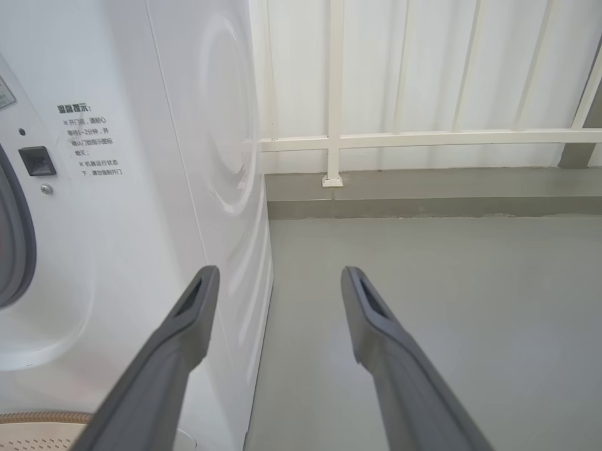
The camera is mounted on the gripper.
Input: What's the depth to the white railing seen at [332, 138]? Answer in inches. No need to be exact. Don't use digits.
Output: forty-four inches
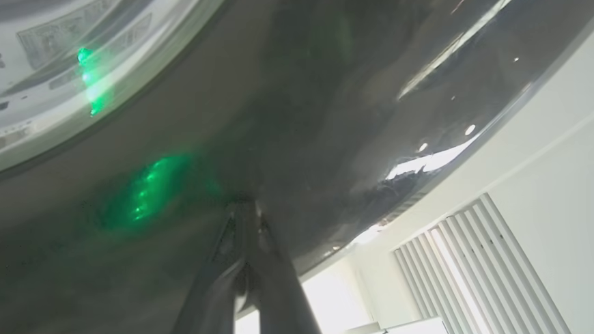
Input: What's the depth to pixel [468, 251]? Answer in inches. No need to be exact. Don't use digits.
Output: eighty-nine inches
